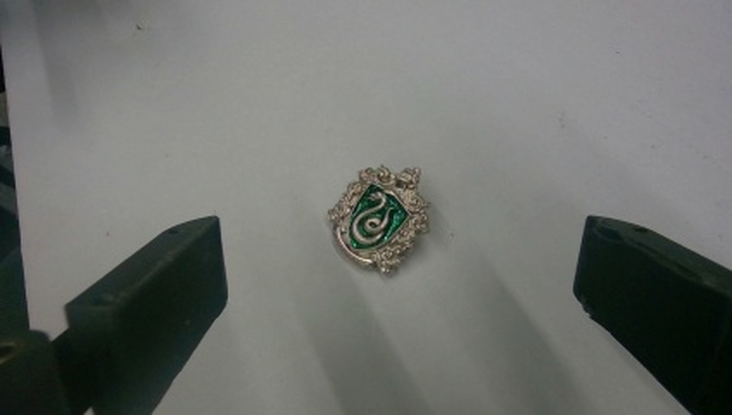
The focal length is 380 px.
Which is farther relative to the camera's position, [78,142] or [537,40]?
[78,142]

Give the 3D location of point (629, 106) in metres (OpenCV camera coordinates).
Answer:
(0.102, -0.039, 0.144)

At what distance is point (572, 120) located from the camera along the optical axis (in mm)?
145

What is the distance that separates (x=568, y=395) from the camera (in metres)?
0.11

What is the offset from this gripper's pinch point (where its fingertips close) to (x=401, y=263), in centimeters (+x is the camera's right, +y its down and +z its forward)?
(0.4, 1.3, 2.0)

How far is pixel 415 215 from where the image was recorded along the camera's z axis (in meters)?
0.12

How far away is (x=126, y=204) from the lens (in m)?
0.16

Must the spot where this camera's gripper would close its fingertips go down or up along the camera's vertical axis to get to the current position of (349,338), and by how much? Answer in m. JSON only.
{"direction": "down", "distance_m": 0.037}

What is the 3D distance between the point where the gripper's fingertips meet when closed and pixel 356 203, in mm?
24

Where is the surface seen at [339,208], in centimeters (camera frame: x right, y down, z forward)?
(-0.9, 0.0, 13.5)

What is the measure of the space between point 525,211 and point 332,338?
80 millimetres

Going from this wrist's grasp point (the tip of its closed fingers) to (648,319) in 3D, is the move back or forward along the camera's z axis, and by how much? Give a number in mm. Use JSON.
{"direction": "back", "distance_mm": 40}

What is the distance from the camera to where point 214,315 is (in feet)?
0.29

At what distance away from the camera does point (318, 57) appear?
0.18 meters

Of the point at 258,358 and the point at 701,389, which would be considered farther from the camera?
the point at 258,358

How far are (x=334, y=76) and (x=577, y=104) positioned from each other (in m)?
0.10

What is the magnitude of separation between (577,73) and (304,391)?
0.525 feet

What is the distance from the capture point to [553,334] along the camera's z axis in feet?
0.38

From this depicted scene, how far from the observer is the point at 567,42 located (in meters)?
0.16

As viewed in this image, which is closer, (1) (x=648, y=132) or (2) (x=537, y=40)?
(1) (x=648, y=132)

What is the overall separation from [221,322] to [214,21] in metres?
0.17

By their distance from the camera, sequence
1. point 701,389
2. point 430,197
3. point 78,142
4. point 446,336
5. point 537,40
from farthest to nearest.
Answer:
point 78,142
point 537,40
point 430,197
point 446,336
point 701,389

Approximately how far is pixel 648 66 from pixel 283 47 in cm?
16.2

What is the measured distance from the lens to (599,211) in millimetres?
128

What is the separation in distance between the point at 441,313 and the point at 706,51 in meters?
0.15

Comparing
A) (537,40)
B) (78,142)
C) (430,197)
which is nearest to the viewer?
(430,197)

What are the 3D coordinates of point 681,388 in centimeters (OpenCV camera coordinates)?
(5.7, 3.3, 6.8)
